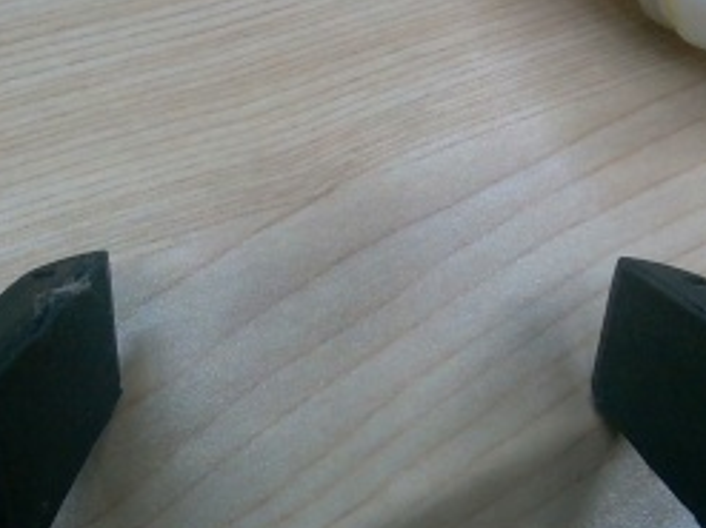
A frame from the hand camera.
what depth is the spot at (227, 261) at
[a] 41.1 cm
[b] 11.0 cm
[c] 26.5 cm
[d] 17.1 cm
b
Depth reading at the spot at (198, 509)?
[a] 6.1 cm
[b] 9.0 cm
b
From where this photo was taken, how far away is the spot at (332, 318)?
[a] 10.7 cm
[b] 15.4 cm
a
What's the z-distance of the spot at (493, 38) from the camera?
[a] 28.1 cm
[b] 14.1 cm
b
